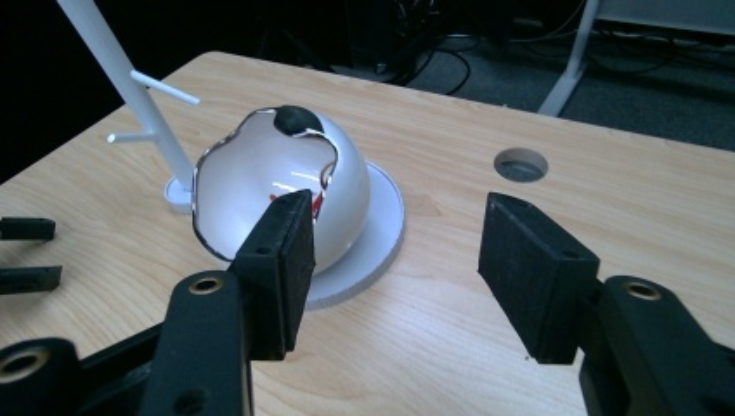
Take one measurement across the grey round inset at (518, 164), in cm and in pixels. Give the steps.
Real size ≈ 4.8 cm
Edge pixels: (494, 164), (546, 164)
Size in pixels = 546 − 494 = 52 px
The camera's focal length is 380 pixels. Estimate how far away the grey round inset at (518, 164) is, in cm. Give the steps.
Distance = focal length × real size ÷ size in pixels = 380 × 4.8 ÷ 52 = 35.1 cm
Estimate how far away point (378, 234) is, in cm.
31.1
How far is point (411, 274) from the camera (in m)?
0.299
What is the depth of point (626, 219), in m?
0.306
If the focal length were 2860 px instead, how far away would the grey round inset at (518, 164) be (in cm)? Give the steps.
Distance = focal length × real size ÷ size in pixels = 2860 × 4.8 ÷ 52 = 264.0 cm
